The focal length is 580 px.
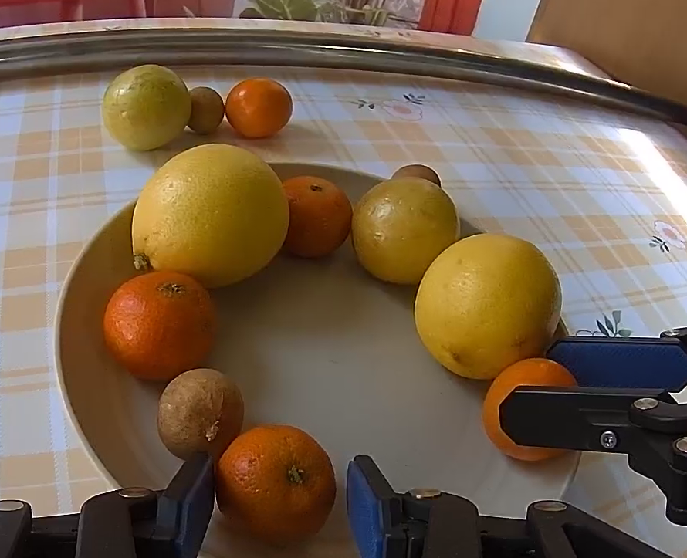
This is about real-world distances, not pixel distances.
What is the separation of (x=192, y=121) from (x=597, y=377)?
9.61 inches

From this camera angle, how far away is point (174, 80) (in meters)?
0.28

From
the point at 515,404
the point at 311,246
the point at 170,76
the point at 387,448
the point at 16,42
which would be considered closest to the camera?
the point at 515,404

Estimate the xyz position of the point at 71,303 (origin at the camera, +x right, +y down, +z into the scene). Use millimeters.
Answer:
(-90, 7, 177)

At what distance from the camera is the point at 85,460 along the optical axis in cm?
16.8

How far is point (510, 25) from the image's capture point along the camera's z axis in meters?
1.03

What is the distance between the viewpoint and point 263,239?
21.0cm

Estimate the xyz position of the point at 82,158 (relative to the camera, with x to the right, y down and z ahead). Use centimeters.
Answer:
(-13.7, -6.7, 28.1)

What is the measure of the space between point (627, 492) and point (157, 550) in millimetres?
200

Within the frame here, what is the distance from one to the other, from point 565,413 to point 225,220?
0.13 metres

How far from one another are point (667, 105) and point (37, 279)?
64.4cm

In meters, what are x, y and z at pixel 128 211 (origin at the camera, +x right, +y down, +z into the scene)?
(-0.084, -0.028, 0.215)

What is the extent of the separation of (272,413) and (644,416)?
12.1 centimetres

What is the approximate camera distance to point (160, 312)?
17.5 cm

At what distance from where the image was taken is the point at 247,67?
396 mm

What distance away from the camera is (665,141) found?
52.9 cm

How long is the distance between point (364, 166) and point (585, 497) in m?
0.22

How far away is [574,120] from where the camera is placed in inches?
19.02

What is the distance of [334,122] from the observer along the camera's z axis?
0.37 m

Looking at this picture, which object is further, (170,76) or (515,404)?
(170,76)

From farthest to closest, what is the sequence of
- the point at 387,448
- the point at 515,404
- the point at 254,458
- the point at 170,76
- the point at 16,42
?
the point at 16,42 > the point at 170,76 > the point at 387,448 > the point at 515,404 > the point at 254,458

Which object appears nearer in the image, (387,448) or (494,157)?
(387,448)

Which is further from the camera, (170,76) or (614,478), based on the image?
(170,76)
